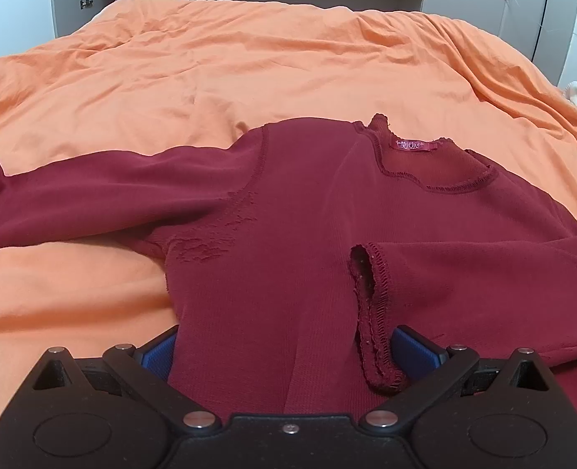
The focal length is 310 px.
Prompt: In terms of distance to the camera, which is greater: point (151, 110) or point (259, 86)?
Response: point (259, 86)

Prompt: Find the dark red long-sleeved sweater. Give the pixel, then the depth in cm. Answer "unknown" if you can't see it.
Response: (288, 234), 18.6cm

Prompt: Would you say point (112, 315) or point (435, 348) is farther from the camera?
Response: point (112, 315)

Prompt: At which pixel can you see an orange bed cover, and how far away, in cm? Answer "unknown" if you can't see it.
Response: (246, 77), 44.7cm

